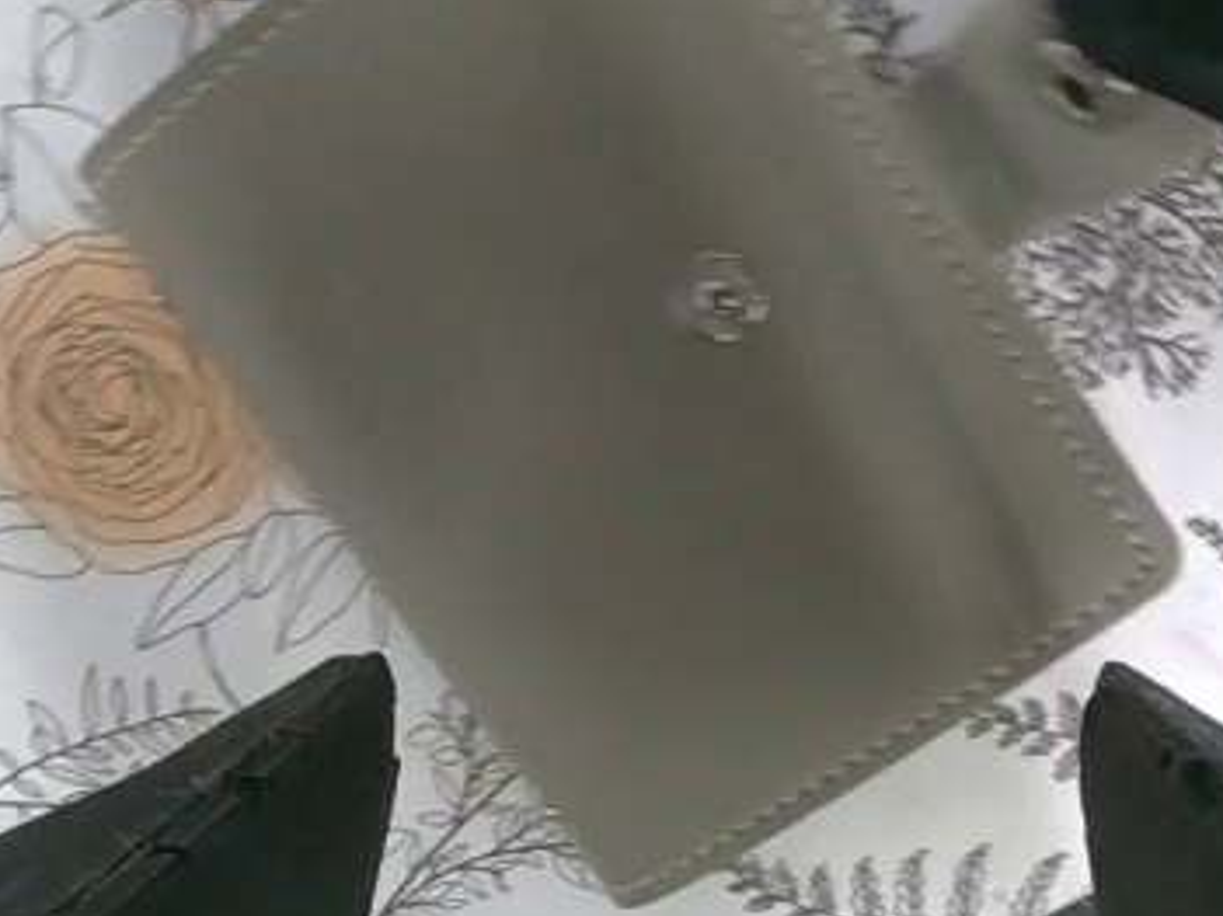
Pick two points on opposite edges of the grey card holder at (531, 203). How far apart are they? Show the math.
Actual size ≈ 7.3 cm
Edges: (353, 541), (912, 136)
Apparent size = √((912 − 353)² + (541 − 136)²) = 690 px
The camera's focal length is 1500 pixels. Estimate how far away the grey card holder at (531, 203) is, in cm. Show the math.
Distance = focal length × actual size / apparent size = 1500 × 7.3 / 690 = 15.9 cm
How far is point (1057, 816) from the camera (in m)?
0.188
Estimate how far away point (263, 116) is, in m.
0.155
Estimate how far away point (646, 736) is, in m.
0.166
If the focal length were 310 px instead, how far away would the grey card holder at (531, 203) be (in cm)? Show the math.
Distance = focal length × actual size / apparent size = 310 × 7.3 / 690 = 3.3 cm
